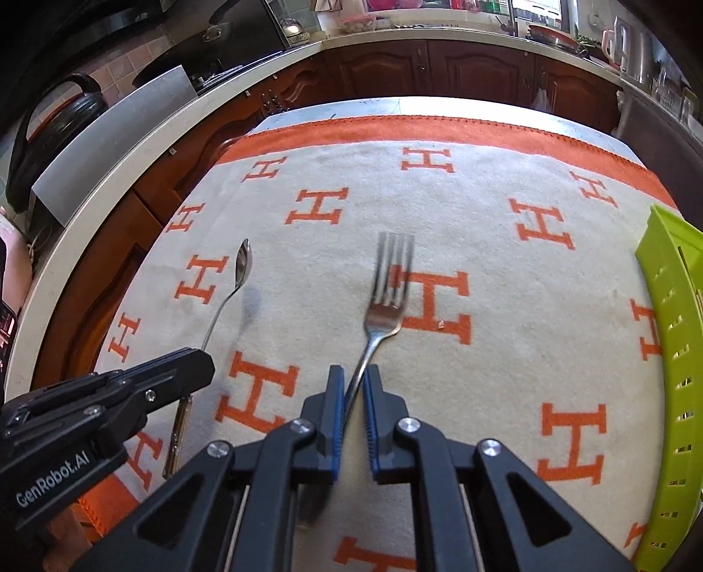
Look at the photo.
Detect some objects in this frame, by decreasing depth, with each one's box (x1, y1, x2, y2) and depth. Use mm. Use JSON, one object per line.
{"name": "wooden cabinet", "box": [263, 55, 337, 112], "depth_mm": 608}
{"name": "wooden cabinet", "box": [134, 86, 265, 225], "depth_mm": 323}
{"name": "white orange tablecloth", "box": [84, 116, 674, 572], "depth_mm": 123}

